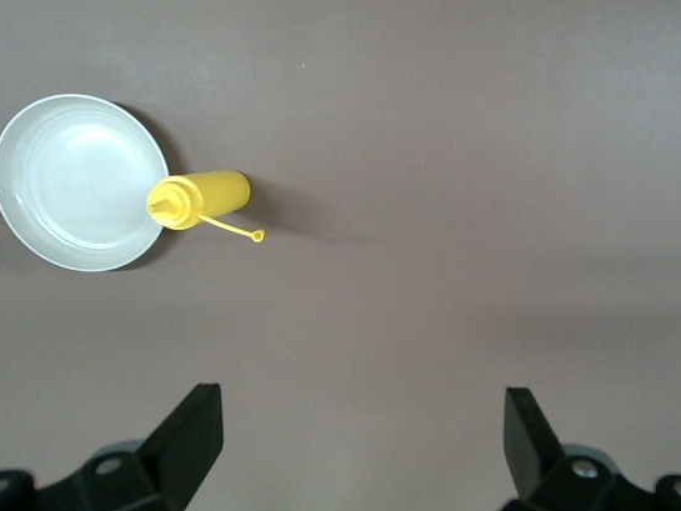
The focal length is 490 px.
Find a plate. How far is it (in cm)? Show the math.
Pixel: (80, 164)
Endpoints: (81, 95), (81, 270)
Span in the image = 270 − 95 = 175 px
Physical span ≈ 19.7 cm
Depth = focal length × physical span ÷ span in the image = 490 × 19.7 ÷ 175 = 55.2 cm
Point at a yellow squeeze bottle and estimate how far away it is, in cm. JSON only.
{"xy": [180, 201], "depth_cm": 40.9}
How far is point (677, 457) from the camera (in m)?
0.60
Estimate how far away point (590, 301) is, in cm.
57.1
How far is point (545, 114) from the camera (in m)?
0.54
